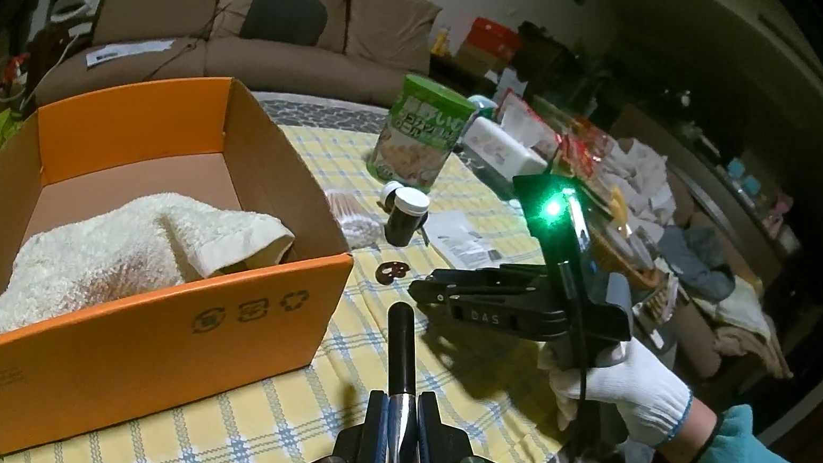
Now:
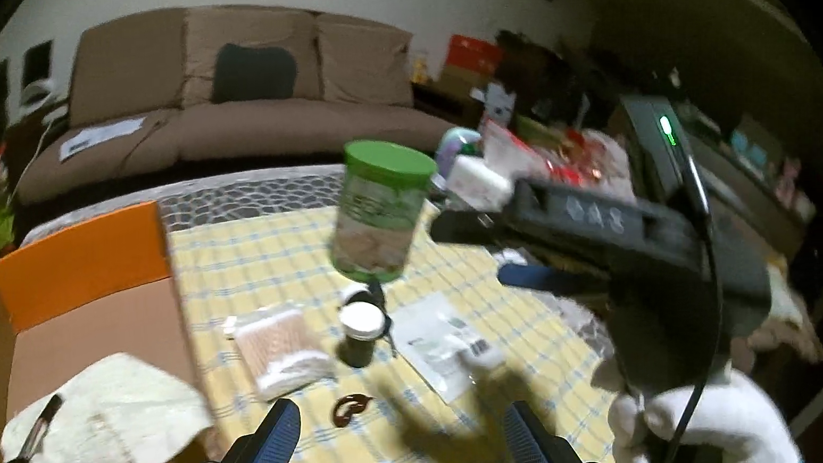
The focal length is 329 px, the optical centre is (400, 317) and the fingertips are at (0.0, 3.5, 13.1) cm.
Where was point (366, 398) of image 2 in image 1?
[406, 267]
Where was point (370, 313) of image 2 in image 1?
[418, 196]
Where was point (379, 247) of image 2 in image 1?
[418, 161]
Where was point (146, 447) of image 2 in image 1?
[217, 245]
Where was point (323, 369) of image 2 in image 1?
[371, 237]
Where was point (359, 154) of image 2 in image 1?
[416, 80]
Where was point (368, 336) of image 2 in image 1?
[418, 211]
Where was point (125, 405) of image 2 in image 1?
[196, 212]
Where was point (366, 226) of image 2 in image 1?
[412, 140]
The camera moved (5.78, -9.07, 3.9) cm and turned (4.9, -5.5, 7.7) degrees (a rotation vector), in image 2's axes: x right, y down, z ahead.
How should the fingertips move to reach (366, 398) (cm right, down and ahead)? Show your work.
Match in image 1: (406, 267)
Lens distortion: small
Without the rotation = (406, 267) rotated by (-4.9, 5.5, -7.7) degrees = (433, 293)
Disparity in y = 293 − 398 = -105 px
Pixels from centre = 293 − 317 = -24 px
Depth = (focal length × move down − pixels from centre × move ahead) / disparity = (329 × (-9.07) − (-24) × 3.9) / (-105) = (-2984.03 − (-93.6)) / (-105) = -2890.43 / (-105) = 27.5 cm
Right of the camera ≈ -2.9 cm
Down from the camera ≈ 7.0 cm
Offset = (right, down, depth) − fingertips = (-2.9, 7.0, 27.5) − (0.0, 3.5, 13.1) = (-2.9, 3.5, 14.4) cm
Between the fingers? no
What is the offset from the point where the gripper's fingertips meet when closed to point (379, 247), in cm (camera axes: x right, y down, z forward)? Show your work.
Match in image 1: (418, 161)
Lens distortion: too large to triangulate
Estimated depth ≈ 34.9 cm
Right of the camera ≈ -2.4 cm
Down from the camera ≈ -7.5 cm
Offset = (right, down, depth) − fingertips = (-2.4, -7.5, 34.9) − (0.0, 3.5, 13.1) = (-2.4, -11.0, 21.8) cm
Between the fingers? no
